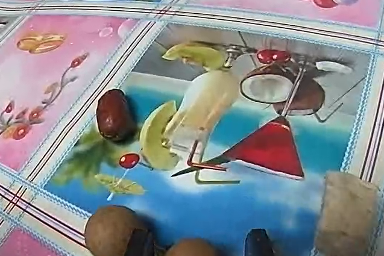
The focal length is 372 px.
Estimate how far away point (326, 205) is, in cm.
10.6
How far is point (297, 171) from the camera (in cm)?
14.2
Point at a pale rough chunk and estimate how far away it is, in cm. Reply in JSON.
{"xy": [348, 222], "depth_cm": 10.2}
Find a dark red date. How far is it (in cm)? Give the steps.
Location: (114, 114)
Edges: (96, 122), (130, 110)
Size in the image = √((130 − 96)² + (122 − 110)²) = 36 px
Actual size ≈ 1.7 cm
Depth = focal length × actual size / size in the image = 372 × 1.7 / 36 = 17.6 cm
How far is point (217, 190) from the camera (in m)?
0.144
